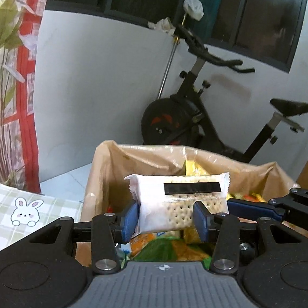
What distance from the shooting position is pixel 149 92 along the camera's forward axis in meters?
1.50

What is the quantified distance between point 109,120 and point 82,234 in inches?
50.99

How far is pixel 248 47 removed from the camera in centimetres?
120.5

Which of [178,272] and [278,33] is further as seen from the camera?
[278,33]

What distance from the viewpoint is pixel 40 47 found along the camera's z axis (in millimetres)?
721

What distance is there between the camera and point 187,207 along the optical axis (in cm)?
15.0

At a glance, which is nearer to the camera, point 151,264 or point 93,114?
point 151,264

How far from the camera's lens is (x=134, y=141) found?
163.0 cm

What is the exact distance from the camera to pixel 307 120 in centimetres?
96.7

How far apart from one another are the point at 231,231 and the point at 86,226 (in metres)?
0.07

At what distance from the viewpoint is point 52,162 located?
1103mm

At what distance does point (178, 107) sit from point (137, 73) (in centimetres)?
38.1

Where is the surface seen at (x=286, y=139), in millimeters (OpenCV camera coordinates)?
(845, -99, 1085)

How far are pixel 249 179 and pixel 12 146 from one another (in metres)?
0.64

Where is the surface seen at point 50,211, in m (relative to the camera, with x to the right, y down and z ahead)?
(-0.230, 0.125, 0.387)

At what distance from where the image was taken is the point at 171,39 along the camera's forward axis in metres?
1.39

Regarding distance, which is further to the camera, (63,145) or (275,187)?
(63,145)
